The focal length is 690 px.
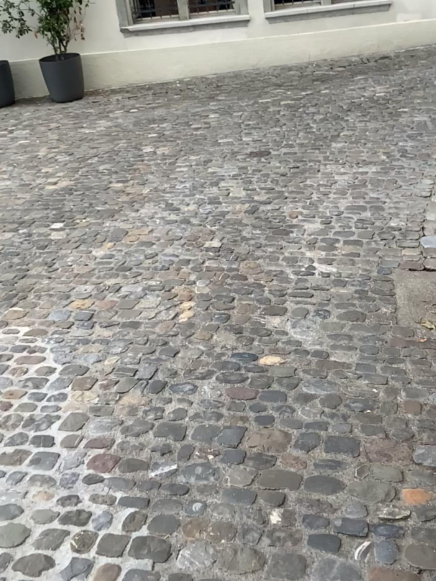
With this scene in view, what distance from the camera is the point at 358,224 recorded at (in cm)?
397

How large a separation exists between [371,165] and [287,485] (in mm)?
3145

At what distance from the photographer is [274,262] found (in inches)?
144

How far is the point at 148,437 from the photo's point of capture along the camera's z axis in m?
2.46

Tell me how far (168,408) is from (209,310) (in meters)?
0.76

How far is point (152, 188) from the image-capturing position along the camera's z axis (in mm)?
4965

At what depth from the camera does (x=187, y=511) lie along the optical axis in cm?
210

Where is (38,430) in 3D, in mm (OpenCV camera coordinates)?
(-652, 509, 2571)

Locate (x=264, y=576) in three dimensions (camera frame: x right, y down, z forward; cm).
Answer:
(12, 75, 184)

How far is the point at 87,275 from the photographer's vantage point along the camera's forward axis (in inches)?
149

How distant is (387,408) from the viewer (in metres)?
2.48

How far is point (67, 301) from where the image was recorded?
3.54 m

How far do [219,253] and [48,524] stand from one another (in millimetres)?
2005

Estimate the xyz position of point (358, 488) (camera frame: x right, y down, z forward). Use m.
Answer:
(0.43, 0.60, 2.10)

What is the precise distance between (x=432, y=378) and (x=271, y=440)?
0.71 meters

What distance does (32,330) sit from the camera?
3304 mm

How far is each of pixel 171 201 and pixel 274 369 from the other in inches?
85.0
